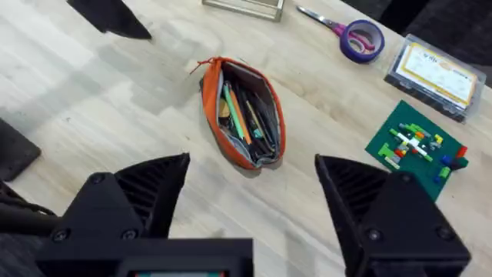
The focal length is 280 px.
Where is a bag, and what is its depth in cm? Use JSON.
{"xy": [238, 92], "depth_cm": 54.1}
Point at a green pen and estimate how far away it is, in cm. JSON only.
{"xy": [236, 116], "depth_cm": 51.7}
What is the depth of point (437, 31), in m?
1.915
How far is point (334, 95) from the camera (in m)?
0.607
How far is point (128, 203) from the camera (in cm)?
12.8
